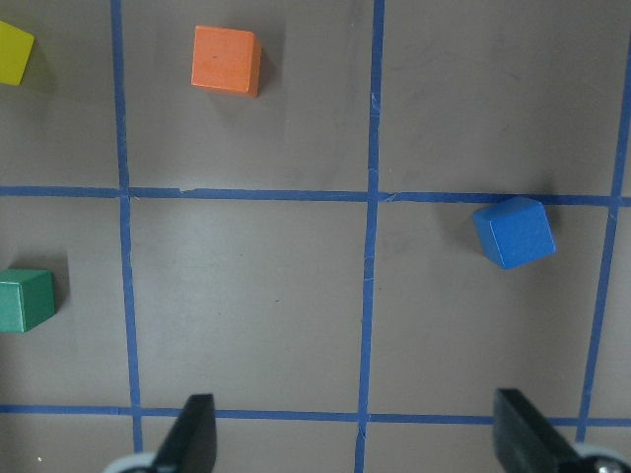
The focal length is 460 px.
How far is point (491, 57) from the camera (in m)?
0.423
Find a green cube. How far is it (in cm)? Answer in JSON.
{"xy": [27, 300], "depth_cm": 43.0}
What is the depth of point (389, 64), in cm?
42.6
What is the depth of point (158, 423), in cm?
49.9
